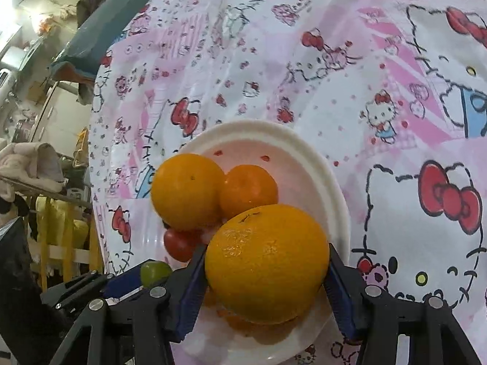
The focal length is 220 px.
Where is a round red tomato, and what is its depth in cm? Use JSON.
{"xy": [180, 245], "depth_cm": 17.9}
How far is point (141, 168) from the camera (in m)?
0.26
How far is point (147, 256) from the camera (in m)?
0.22
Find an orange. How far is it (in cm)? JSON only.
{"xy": [188, 181], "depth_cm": 15.9}
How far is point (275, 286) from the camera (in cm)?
8.3
